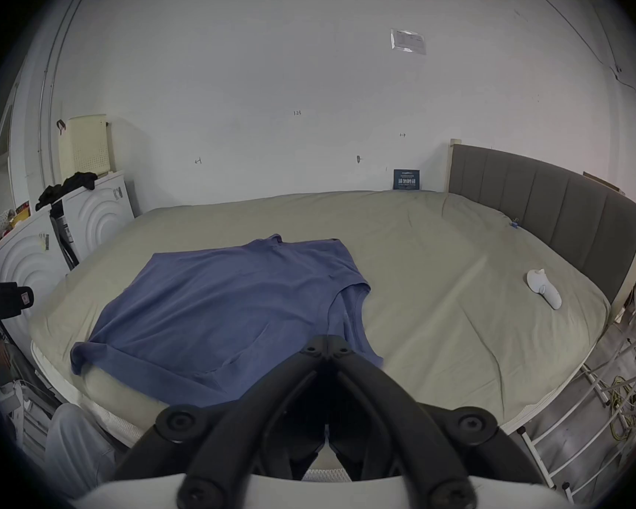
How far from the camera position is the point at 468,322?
1.034 ft

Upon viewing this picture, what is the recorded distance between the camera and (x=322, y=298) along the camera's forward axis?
0.402m

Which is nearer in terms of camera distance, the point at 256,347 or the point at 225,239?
the point at 256,347

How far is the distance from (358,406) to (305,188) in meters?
1.223

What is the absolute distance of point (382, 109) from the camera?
3.185ft

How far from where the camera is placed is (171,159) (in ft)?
3.511

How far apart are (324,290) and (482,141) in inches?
59.31

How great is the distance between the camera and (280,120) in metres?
1.004

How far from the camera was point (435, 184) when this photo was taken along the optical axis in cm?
118.4

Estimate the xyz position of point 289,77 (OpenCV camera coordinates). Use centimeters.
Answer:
(-17.2, -96.3, 87.7)

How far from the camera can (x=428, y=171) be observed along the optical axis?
3.753 feet

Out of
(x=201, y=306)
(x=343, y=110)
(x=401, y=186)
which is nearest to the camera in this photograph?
(x=201, y=306)

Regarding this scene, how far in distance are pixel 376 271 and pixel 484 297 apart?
0.848 ft

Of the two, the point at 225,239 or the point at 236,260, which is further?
the point at 225,239

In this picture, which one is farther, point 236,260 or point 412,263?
point 236,260

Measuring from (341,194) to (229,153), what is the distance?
0.703 meters

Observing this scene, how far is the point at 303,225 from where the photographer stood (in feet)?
2.400

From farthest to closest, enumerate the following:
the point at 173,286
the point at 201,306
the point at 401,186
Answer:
the point at 401,186
the point at 173,286
the point at 201,306

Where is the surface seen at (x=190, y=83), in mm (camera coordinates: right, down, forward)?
(-791, -1012, 837)

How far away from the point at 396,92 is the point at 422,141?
33.5 centimetres

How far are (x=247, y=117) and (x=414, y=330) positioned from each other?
125.3 centimetres

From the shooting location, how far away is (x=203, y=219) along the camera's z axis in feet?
2.881

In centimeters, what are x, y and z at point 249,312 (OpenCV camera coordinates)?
(-13.2, 11.2, 38.2)
